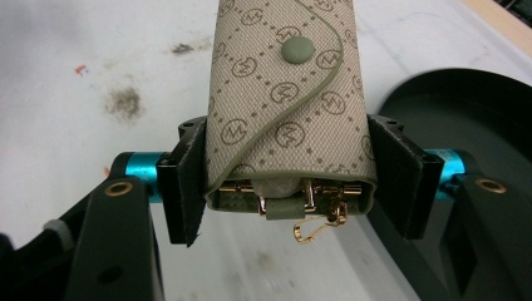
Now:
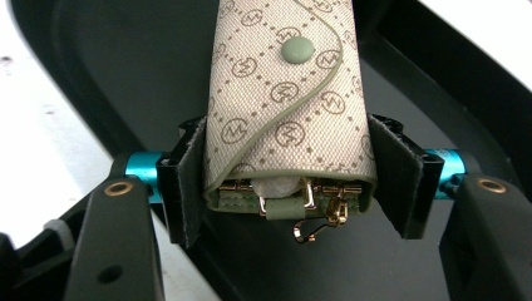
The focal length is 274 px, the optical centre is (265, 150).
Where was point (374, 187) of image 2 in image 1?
on the gripper
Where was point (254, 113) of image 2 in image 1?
moved
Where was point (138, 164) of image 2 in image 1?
on the gripper
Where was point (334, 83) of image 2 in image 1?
moved
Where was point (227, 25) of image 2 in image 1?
moved
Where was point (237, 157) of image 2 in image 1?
moved
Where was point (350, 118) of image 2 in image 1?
moved
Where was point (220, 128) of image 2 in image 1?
moved
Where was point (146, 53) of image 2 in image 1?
[437, 223]
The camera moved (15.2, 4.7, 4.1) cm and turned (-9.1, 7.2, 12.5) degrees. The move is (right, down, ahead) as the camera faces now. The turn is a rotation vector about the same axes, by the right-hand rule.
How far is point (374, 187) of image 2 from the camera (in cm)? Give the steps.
Same point in image 1: it moves with the camera, so can't triangulate
Depth by eye ≈ 9.1 cm
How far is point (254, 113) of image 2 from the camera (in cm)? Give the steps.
Same point in image 1: it moved, so can't triangulate
Depth by eye ≈ 8.9 cm
